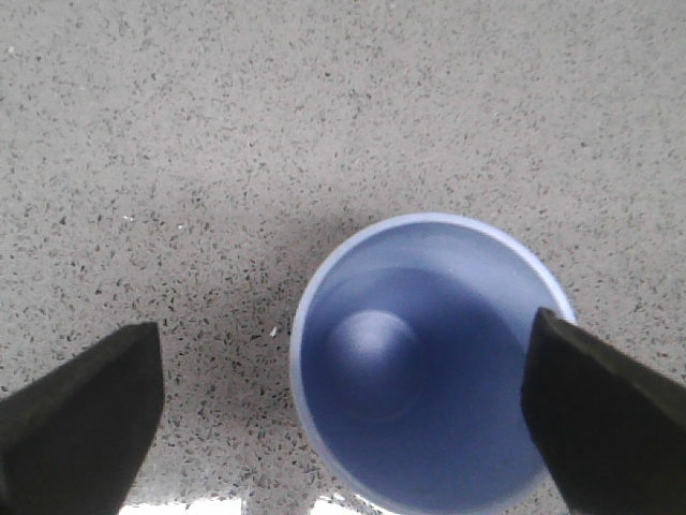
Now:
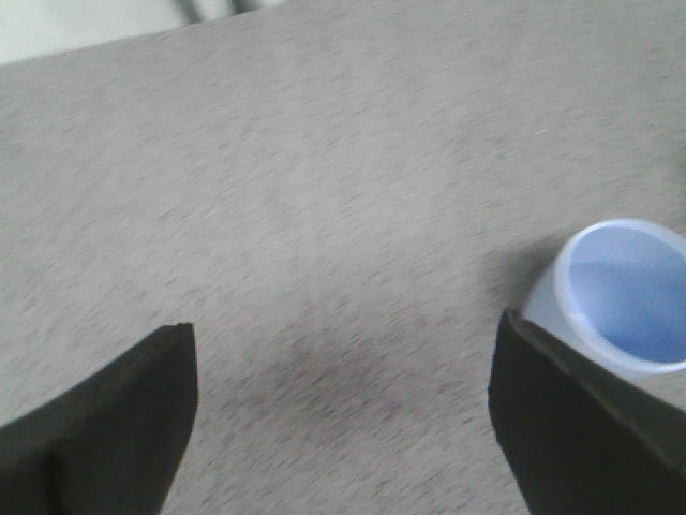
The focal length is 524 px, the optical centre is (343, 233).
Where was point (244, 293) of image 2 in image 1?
[418, 117]
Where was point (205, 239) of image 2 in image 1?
[380, 36]
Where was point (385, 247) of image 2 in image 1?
[605, 117]
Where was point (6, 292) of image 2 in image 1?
[121, 20]
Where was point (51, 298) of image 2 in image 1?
[176, 46]
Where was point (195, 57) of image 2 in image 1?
out of view
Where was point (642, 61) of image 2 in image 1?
out of view
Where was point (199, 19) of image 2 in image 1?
out of view
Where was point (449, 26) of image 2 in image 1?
out of view
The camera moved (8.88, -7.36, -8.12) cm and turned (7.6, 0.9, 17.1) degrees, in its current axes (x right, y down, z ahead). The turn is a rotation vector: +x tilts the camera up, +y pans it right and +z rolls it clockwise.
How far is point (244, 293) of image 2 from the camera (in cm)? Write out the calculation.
In image 1: (418, 117)
Lens distortion: small
Corrected for the turn = (418, 117) rotated by (-7.6, -0.9, -17.1) degrees = (382, 172)
Parallax in x = 382 − 244 = 138 px
Pixels from centre = 382 − 343 = 39 px
Depth = (focal length × move right − pixels from centre × move ahead) ÷ parallax = (524 × 8.88 − 39 × (-8.12)) ÷ 138 = (4653.12 − (-316.68)) ÷ 138 = 4969.8 ÷ 138 = 36.0 cm
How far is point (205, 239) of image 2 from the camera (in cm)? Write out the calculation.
In image 1: (380, 36)
Lens distortion: small
Corrected for the turn = (380, 36) rotated by (-7.6, -0.9, -17.1) degrees = (323, 110)
Parallax in y = 110 − 239 = -129 px
Pixels from centre = 110 − 233 = -123 px
Depth = (focal length × move down − pixels from centre × move ahead) ÷ parallax = (524 × (-7.36) − (-123) × (-8.12)) ÷ (-129) = (-3856.64 − 998.76) ÷ (-129) = -4855.4 ÷ (-129) = 37.6 cm
